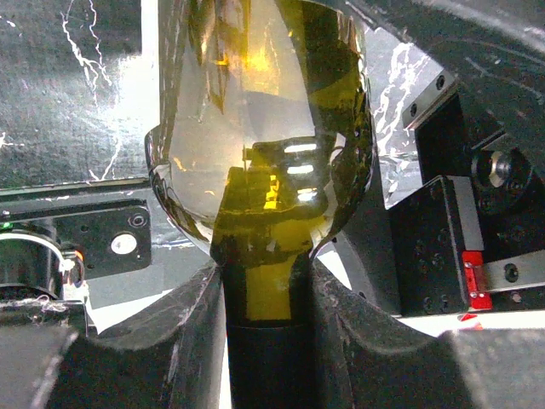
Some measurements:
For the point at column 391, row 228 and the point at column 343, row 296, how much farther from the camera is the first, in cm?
7.4 centimetres
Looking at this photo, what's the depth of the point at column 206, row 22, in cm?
9.4 centimetres
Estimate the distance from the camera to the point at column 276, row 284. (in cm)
10.9 centimetres
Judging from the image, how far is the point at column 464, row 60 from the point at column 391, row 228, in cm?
9.9 centimetres
